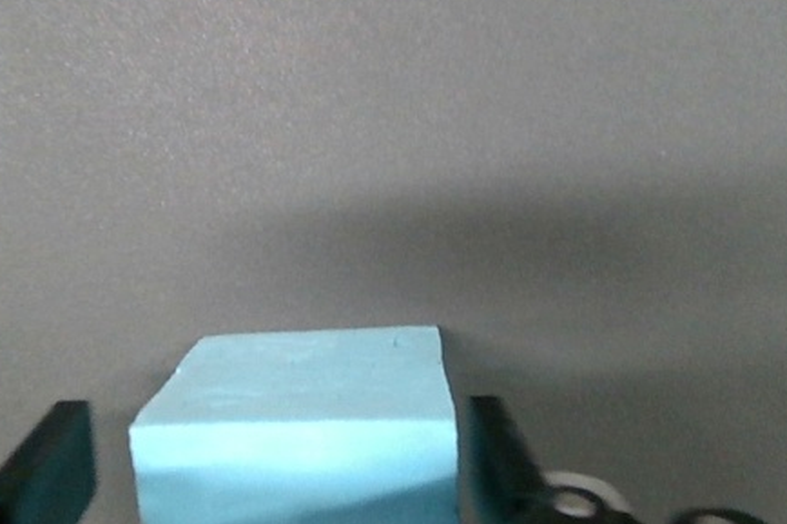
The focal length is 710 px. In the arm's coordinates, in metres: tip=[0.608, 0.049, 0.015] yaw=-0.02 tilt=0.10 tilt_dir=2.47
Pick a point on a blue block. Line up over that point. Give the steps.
Blue block: at (303, 465)
Where the gripper would land: (282, 449)
Error right in the image ≈ 0.011 m
Error up in the image ≈ 0.015 m (as if seen from straight overhead; perspective puts the point's pixel below the landing spot)
Image right, in the arm's axes = (cos(yaw), sin(yaw)) = (cos(-0.02), sin(-0.02)) = (1.000, -0.020)
Image up, in the arm's axes = (-sin(yaw), cos(yaw)) = (0.020, 1.000)
Move = error right * image right + error up * image up = 0.011 * (1.000, -0.020) + 0.015 * (0.020, 1.000) = (0.011, 0.015) m
Target = tip + move = (0.608, 0.049) + (0.011, 0.015) = (0.619, 0.064) m
Distance to move = sqrt(0.011^2 + 0.015^2) = 0.019 m
Lined up before moving (within 0.02 m)? 0.019 < 0.02, so yes
